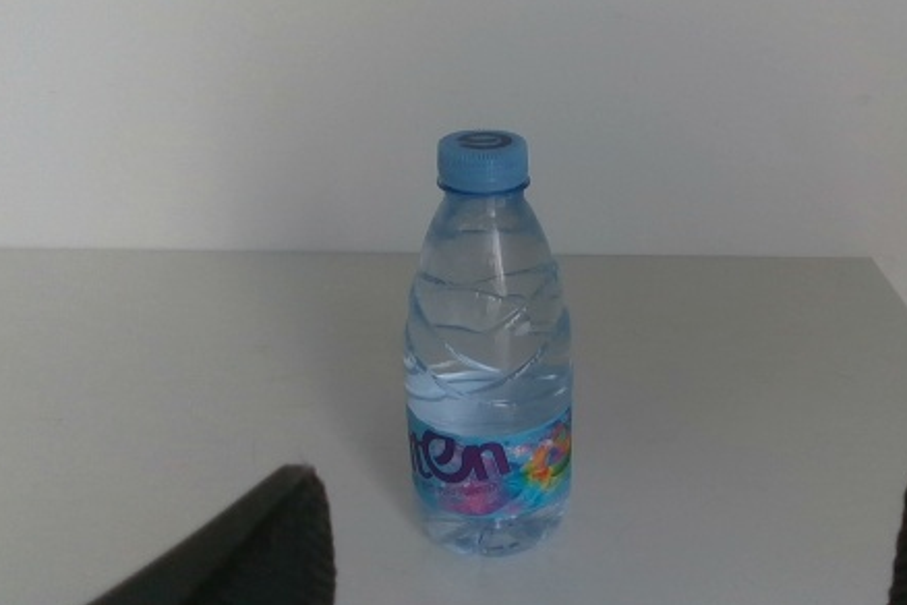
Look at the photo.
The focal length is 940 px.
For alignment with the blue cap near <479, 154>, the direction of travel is left.
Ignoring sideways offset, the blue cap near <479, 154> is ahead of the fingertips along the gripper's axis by 0.214 meters.
